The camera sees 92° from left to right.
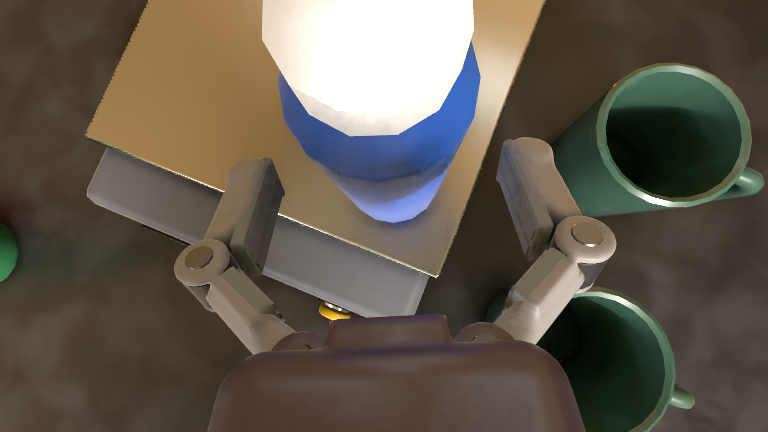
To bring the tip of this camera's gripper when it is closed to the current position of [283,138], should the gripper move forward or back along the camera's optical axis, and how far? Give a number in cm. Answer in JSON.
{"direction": "forward", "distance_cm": 11.8}

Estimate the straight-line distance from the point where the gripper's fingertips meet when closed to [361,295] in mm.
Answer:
134

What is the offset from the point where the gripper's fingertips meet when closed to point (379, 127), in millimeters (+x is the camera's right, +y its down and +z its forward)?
(-2, -3, -40)

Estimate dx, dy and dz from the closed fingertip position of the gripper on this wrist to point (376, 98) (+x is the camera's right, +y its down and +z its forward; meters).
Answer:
(-0.002, -0.006, -0.050)

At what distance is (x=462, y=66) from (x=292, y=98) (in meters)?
0.041

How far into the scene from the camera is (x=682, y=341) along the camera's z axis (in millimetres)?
273

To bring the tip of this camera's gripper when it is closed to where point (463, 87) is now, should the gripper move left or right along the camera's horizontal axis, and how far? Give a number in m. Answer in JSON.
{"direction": "right", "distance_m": 0.018}

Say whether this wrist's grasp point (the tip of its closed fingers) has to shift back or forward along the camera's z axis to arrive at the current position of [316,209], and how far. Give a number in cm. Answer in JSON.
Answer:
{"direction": "forward", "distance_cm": 11.2}

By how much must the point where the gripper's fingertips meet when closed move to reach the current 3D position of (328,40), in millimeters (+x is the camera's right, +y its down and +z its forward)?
(-11, -16, -52)

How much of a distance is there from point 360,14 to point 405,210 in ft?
0.378

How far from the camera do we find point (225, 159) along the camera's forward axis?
0.781ft

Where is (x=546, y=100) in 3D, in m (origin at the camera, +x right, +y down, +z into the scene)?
(0.129, -0.092, 0.297)

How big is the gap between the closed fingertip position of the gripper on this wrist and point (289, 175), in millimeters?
131

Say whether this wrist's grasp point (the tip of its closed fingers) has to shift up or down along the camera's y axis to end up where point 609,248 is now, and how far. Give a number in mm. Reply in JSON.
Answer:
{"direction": "down", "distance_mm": 23}

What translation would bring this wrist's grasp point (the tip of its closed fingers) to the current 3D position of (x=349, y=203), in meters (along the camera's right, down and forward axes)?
(-0.022, 0.008, 0.111)

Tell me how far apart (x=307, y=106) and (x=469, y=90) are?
4.1cm

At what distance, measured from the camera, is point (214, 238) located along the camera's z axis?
0.096 meters

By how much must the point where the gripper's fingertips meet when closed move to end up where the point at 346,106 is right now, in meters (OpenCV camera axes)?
(-0.008, -0.004, -0.049)

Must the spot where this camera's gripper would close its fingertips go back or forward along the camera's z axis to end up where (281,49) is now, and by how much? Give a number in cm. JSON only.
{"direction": "back", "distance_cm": 4.8}

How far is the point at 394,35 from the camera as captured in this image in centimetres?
6.6
